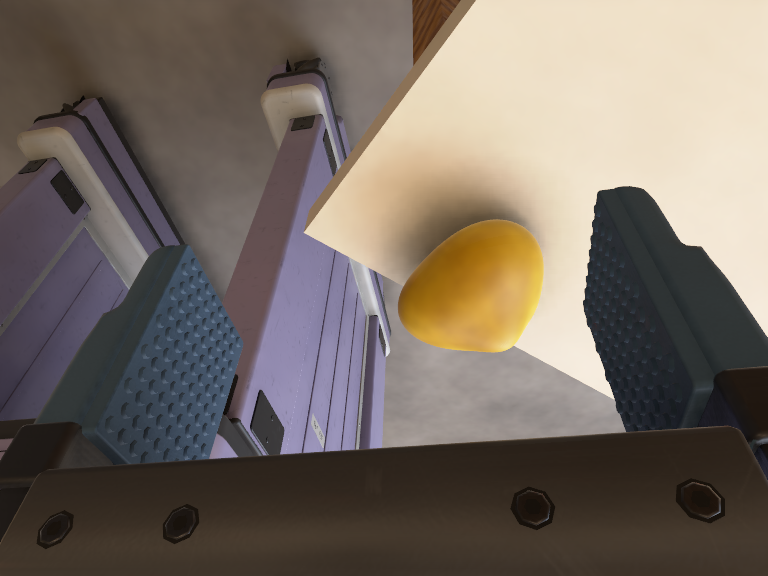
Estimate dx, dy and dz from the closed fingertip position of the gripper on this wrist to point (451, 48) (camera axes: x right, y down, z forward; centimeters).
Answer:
(3.7, -13.6, 16.8)

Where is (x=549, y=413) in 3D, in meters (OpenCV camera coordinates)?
(0.585, 0.444, 1.820)

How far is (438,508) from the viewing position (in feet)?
0.198

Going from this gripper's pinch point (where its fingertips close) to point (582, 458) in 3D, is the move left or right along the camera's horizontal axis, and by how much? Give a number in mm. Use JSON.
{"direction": "right", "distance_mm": 21}

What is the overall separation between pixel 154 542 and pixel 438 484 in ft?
0.118

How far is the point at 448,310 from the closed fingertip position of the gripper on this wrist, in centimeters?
21.0

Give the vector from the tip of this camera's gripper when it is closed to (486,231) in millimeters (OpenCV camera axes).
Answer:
(64, -34, 202)

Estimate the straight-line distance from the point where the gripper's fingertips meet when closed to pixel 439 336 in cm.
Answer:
23.0

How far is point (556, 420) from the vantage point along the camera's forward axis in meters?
1.849

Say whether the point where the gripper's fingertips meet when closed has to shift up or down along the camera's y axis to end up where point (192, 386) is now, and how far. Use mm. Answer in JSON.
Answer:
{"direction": "down", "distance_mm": 25}

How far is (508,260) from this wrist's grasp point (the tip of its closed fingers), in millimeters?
214

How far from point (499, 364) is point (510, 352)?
66mm

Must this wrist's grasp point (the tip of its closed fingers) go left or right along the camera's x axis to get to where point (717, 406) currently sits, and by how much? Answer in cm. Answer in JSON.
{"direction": "right", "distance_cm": 4.5}

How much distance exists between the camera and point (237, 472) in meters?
0.069

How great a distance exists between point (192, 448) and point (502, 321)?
256mm

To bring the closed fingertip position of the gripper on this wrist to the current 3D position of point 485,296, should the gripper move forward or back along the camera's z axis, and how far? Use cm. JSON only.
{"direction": "forward", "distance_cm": 20.0}

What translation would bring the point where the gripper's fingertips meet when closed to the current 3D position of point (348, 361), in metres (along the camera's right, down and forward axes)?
(-0.069, 0.141, 0.835)

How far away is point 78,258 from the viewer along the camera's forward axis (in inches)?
39.78

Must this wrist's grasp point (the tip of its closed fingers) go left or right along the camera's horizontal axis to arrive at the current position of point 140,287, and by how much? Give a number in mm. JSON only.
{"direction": "left", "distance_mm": 57}

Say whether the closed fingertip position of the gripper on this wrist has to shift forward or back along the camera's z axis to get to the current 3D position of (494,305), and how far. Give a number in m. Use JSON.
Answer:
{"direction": "forward", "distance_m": 0.205}
